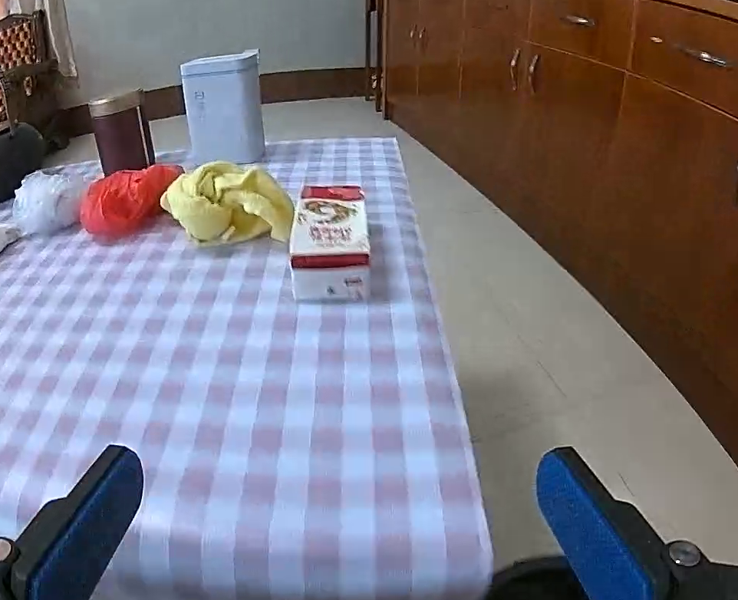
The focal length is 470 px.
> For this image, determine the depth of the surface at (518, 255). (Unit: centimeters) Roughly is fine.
124 cm
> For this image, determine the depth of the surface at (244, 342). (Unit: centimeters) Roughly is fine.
27 cm
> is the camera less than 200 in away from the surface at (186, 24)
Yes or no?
Yes
